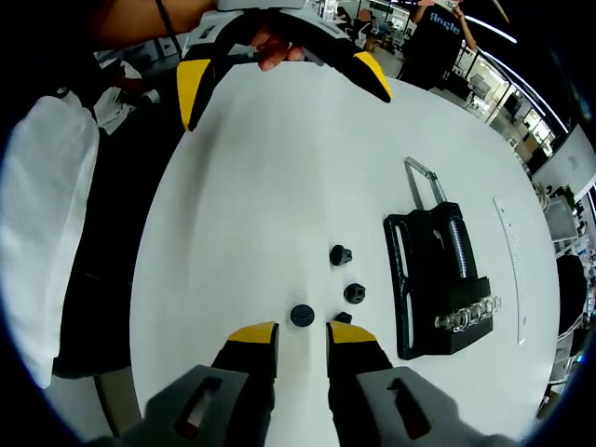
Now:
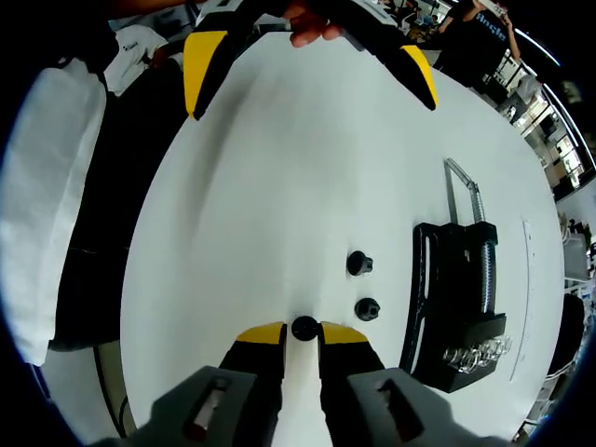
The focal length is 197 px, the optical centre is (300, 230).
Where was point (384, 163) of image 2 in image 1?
[350, 169]
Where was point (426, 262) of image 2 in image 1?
[399, 246]
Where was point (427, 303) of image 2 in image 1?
[409, 280]
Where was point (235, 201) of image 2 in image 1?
[225, 214]
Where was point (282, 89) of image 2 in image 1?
[255, 114]
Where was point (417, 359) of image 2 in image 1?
[413, 332]
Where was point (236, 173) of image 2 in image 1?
[222, 190]
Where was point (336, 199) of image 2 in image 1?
[312, 203]
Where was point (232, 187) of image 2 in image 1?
[221, 202]
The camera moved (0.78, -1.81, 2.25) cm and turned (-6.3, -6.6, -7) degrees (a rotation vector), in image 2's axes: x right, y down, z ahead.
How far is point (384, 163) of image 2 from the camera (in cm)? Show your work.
Same point in image 1: (350, 169)
Lens distortion: too large to triangulate
Depth by eye ≈ 18.0 cm
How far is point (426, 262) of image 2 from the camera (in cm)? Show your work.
Same point in image 1: (399, 246)
Lens distortion: too large to triangulate
Depth by eye ≈ 15.0 cm
